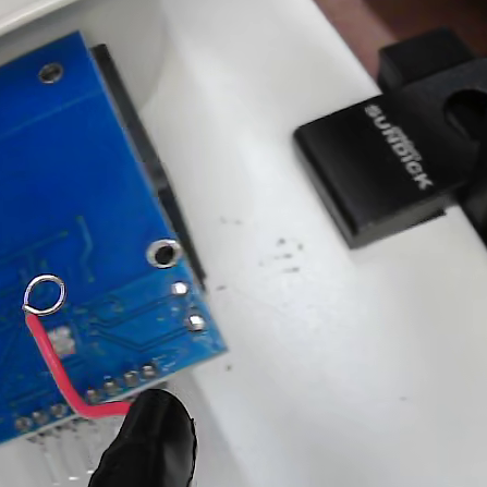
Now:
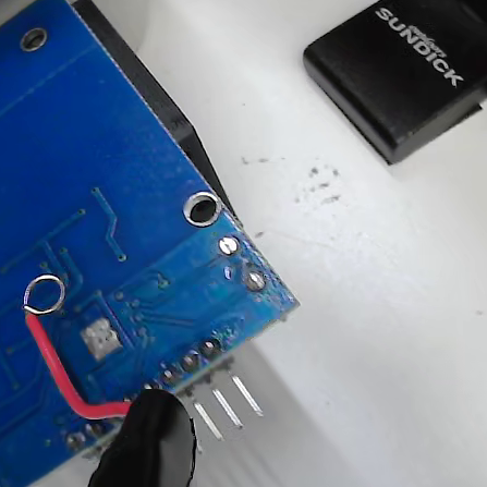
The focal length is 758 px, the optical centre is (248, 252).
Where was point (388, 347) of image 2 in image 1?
[313, 409]
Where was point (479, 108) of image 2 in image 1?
[443, 213]
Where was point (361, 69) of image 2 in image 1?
[342, 158]
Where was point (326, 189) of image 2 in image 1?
[288, 259]
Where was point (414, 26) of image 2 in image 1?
[398, 127]
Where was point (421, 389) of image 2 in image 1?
[335, 451]
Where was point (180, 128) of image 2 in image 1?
[161, 179]
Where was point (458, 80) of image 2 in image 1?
[427, 184]
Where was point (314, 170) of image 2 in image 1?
[281, 240]
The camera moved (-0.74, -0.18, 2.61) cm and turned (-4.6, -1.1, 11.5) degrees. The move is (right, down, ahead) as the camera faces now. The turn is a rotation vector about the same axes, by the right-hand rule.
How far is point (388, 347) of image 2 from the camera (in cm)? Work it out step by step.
In image 1: (313, 409)
Lens distortion: small
Without the rotation = (313, 409) rotated by (4.6, 1.1, -11.5) degrees = (350, 330)
Shift in x = 350 - 388 = -38 px
Pixels from centre = 350 - 248 = 102 px
Depth = (focal length · move right - pixels from centre · move ahead) / shift = (758 · (-0.74) - 102 · 2.61) / (-38) = (-560.92 - 266.22) / (-38) = -827.14 / (-38) = 21.8 cm
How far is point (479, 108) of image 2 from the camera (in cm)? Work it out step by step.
In image 1: (443, 213)
Lens distortion: too large to triangulate
Depth by eye ≈ 23.5 cm
